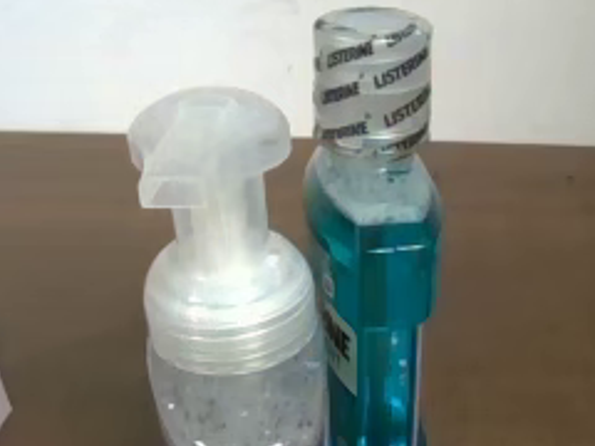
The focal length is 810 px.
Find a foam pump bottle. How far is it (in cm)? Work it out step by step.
Pixel: (236, 372)
Endpoints: (153, 392), (324, 377)
Span in pixels = √((324 − 153)² + (392 − 377)²) = 172 px
Real span ≈ 4.1 cm
Distance from the camera = focal length × real span / span in pixels = 810 × 4.1 / 172 = 19.3 cm
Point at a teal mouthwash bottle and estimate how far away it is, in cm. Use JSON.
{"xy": [370, 182], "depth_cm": 21.5}
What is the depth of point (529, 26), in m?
0.56
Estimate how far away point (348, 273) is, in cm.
22.0
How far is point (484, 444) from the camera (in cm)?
33.5
